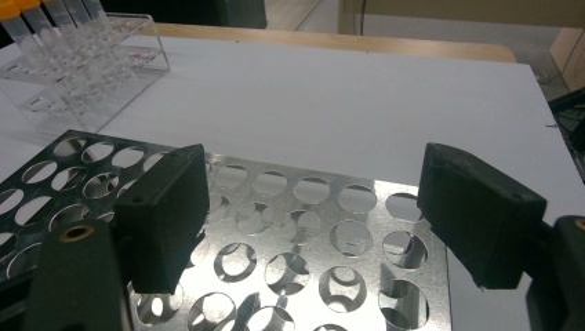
[INFO] farther from viewpoint the tubes near (42,26) vs the metal rack near (276,233): tubes
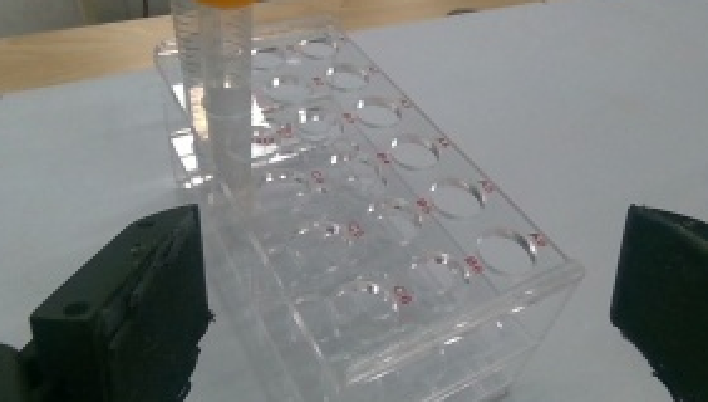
[INFO] farther from viewpoint the spot at (46,199) vs the spot at (505,48): spot at (505,48)
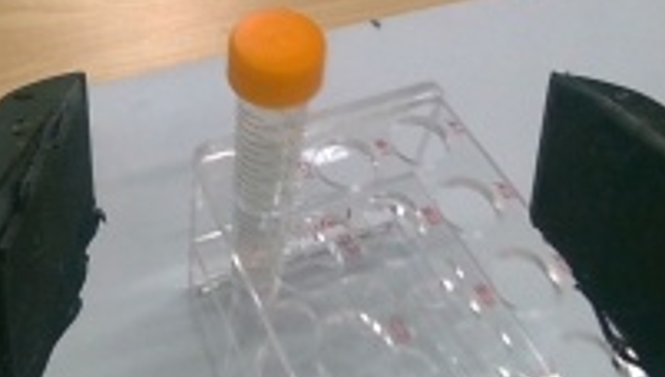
[INFO] farther from viewpoint the orange screw cap near (276,61) vs the spot at (660,24): spot at (660,24)
